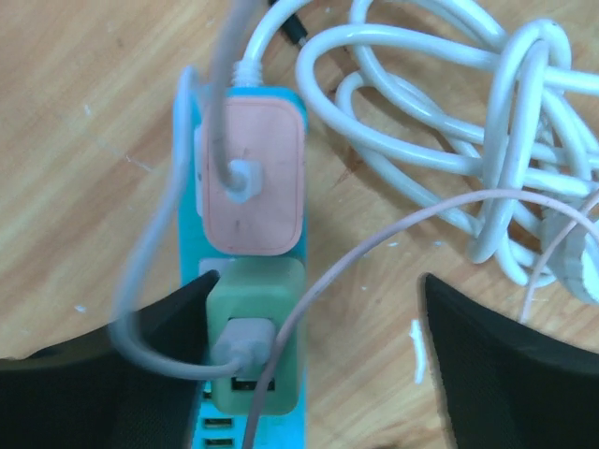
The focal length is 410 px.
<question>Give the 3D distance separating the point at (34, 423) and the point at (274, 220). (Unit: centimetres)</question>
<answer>Approximately 6.8 centimetres.</answer>
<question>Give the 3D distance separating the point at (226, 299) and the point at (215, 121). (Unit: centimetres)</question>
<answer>Approximately 4.7 centimetres.</answer>
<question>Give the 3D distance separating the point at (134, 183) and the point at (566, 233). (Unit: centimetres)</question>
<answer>Approximately 17.9 centimetres.</answer>
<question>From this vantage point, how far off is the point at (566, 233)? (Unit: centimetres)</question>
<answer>14.8 centimetres, roughly.</answer>
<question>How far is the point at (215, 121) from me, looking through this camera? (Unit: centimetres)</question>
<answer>Depth: 10.3 centimetres.</answer>
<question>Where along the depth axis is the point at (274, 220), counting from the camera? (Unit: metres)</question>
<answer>The point at (274, 220) sits about 0.111 metres away.</answer>
